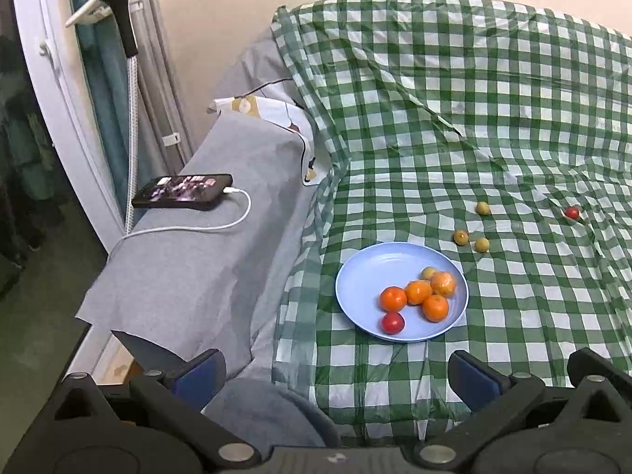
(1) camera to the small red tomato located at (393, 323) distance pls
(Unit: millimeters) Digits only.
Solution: 453
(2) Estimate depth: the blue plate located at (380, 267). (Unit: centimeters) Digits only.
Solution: 55.1
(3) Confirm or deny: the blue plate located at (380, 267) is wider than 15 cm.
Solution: yes
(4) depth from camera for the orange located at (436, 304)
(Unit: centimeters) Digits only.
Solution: 46.5
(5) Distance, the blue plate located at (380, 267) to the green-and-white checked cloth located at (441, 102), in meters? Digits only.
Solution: 0.470
